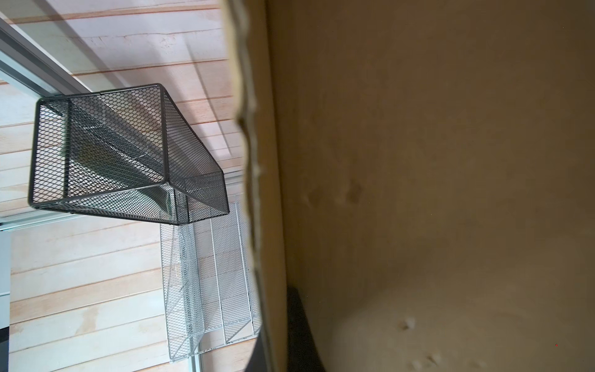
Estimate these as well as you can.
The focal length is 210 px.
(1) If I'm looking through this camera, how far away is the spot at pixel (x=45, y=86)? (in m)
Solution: 0.214 metres.
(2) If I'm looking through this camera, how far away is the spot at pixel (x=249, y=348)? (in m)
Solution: 0.602 metres.
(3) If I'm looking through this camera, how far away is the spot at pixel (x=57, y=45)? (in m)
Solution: 0.227 metres.
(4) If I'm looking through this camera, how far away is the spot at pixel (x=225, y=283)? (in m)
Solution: 0.620 metres.
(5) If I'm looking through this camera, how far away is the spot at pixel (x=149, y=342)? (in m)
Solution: 0.590 metres.
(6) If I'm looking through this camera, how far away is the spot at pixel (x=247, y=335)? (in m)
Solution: 0.587 metres.
